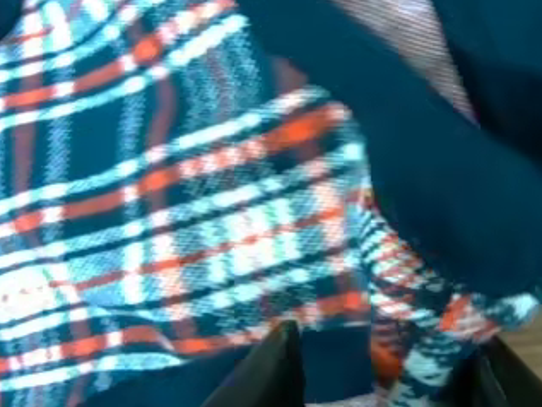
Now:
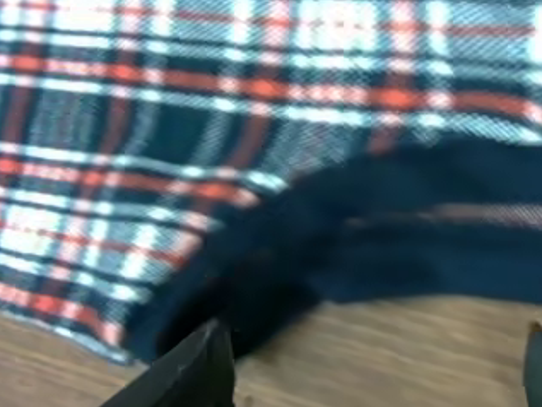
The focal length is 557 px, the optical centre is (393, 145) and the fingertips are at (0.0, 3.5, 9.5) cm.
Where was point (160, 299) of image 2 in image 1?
out of view
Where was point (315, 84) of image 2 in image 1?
[24, 351]
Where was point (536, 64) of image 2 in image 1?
[134, 305]
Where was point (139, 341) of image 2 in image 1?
out of view
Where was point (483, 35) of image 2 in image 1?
[97, 285]
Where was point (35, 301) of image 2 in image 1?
out of view
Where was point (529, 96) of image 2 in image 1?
[151, 329]
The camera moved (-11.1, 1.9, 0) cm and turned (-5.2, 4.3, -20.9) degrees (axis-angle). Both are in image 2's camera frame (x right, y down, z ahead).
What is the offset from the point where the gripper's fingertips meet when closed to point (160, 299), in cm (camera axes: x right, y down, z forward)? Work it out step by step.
Match in image 1: out of view, so can't triangulate
Estimated depth ≈ 14.2 cm
Right of the camera = (x - centre x) * depth / focal length = (160 - 393) * 14.2 / 557 = -5.9 cm
Down from the camera = (y - centre y) * depth / focal length = (299 - 145) * 14.2 / 557 = 3.9 cm
Offset = (right, down, depth) - fingertips = (-5.9, 3.9, 14.2) - (0.0, 3.5, 9.5) = (-5.9, 0.4, 4.7) cm
Between the fingers? no
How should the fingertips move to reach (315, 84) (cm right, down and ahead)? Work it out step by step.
Match in image 1: (24, 351)
Lens distortion: small
With the camera's turn undone = (24, 351) rotated by (5.2, -4.3, 20.9) degrees = (-74, 150)
Parallax in x = -74 - 315 = -389 px
Pixels from centre = -74 - 393 = -467 px
Depth = (focal length * move right - pixels from centre * move ahead) / parallax = (557 * (-11.1) - (-467) * 0) / (-389) = (-6182.7 - 0) / (-389) = -6182.7 / (-389) = 15.9 cm
Right of the camera = (x - centre x) * depth / focal length = (315 - 393) * 15.9 / 557 = -2.2 cm
Down from the camera = (y - centre y) * depth / focal length = (84 - 145) * 15.9 / 557 = -1.7 cm
Offset = (right, down, depth) - fingertips = (-2.2, -1.7, 15.9) - (0.0, 3.5, 9.5) = (-2.2, -5.2, 6.4) cm
Between the fingers? no
